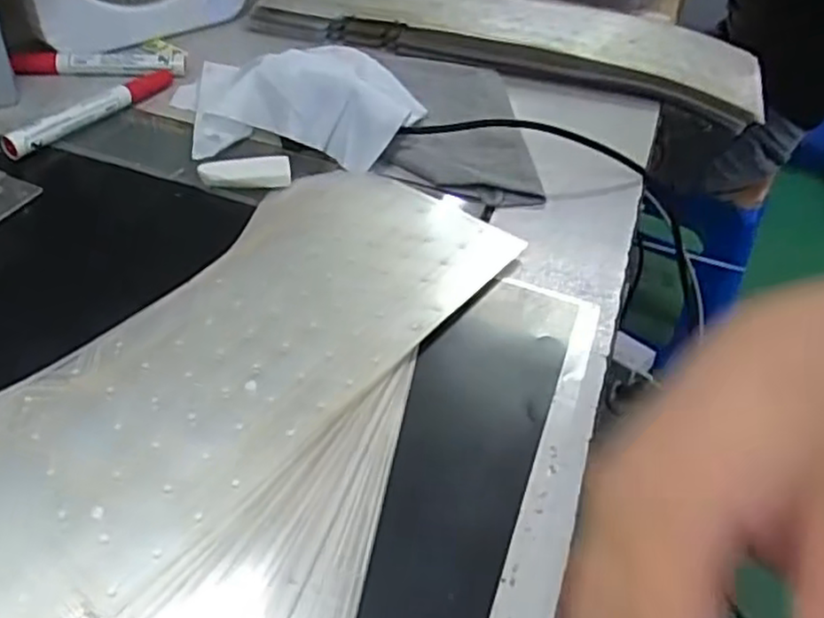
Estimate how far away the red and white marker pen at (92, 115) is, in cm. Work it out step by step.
Edges: (1, 152), (174, 76)
Physical size parallel to the image plane ≈ 13.1 cm
Size in pixels = √((174 − 1)² + (152 − 76)²) = 189 px
Focal length ≈ 710 px
Distance from the camera = focal length × physical size / size in pixels = 710 × 13.1 / 189 = 49.2 cm
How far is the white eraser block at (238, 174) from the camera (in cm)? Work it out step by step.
Edges: (199, 179), (291, 169)
Physical size parallel to the image plane ≈ 5.6 cm
Size in pixels = √((291 − 199)² + (179 − 169)²) = 93 px
Distance from the camera = focal length × physical size / size in pixels = 710 × 5.6 / 93 = 42.8 cm
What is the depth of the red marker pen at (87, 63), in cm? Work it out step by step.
Edges: (10, 62), (185, 62)
Physical size parallel to the image plane ≈ 13.5 cm
Size in pixels = 185 − 10 = 175 px
Distance from the camera = focal length × physical size / size in pixels = 710 × 13.5 / 175 = 54.8 cm
